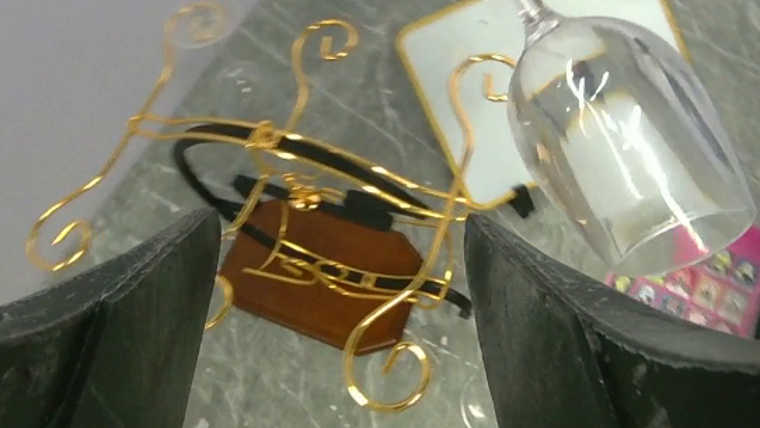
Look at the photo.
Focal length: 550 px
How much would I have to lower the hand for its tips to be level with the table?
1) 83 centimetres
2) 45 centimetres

2)

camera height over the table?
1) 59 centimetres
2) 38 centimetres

1)

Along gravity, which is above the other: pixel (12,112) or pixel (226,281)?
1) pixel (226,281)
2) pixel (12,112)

2)

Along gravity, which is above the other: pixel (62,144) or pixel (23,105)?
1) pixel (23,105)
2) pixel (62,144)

1)

